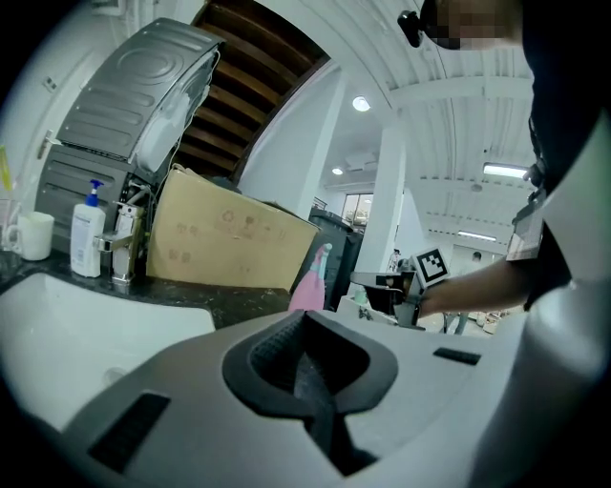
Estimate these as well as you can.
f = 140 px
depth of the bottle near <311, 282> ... 32 centimetres
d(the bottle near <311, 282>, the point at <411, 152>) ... 282 centimetres
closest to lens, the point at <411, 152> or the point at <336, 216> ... The point at <336, 216>
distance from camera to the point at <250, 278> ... 46 centimetres
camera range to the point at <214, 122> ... 117 centimetres
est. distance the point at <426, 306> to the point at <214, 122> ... 215 centimetres
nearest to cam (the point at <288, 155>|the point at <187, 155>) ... The point at <288, 155>
